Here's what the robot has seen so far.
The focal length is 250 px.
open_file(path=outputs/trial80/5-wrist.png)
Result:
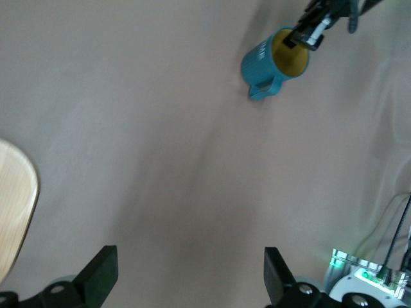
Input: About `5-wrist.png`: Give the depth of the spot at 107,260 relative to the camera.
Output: Somewhere near 13.6 cm.
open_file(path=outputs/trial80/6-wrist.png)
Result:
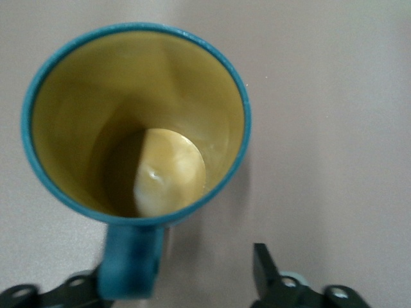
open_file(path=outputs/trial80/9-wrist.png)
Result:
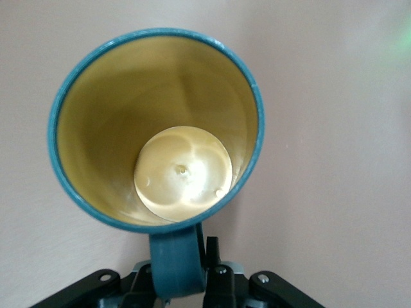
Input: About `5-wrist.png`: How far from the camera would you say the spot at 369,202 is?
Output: About 59.8 cm from the camera.
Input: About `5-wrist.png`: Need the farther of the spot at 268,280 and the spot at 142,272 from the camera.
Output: The spot at 142,272 is more distant.
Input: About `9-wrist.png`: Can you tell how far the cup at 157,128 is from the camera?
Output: 16.4 cm from the camera.
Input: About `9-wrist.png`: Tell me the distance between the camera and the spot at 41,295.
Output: Somewhere near 16.4 cm.
